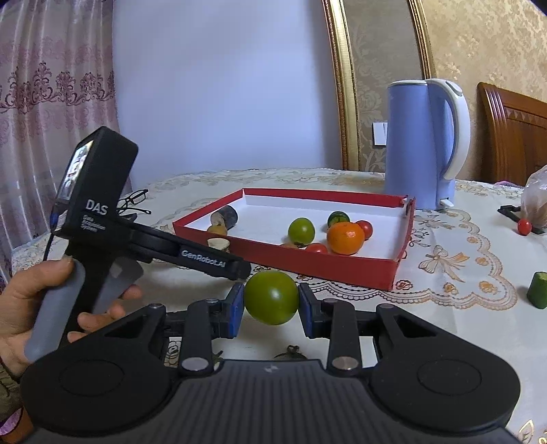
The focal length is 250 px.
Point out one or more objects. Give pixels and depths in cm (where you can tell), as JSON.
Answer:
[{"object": "small red tomato", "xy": [524, 226]}, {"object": "green tomato", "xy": [271, 297], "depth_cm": 12.7}, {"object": "red tray", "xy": [301, 262], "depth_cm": 26.4}]

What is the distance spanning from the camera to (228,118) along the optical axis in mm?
1106

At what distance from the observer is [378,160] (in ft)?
3.011

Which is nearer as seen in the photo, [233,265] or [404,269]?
[233,265]

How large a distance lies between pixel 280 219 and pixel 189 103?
3.324ft

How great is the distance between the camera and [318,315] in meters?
0.097

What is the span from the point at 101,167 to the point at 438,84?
0.451 m

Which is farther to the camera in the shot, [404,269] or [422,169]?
[422,169]

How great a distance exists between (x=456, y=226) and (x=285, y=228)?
10.66 inches

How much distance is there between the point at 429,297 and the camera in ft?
0.662

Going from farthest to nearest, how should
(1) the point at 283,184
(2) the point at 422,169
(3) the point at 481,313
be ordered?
(1) the point at 283,184
(2) the point at 422,169
(3) the point at 481,313

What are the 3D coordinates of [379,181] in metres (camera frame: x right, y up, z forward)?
(0.272, 0.116, 0.589)

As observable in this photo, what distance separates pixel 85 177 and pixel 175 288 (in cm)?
17.7

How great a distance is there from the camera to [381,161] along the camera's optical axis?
915 mm

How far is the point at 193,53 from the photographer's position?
3.303 feet

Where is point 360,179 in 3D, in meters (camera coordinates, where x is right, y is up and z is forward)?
(0.231, 0.126, 0.621)

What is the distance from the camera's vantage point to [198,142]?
1190mm

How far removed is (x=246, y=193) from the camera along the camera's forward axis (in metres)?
0.510
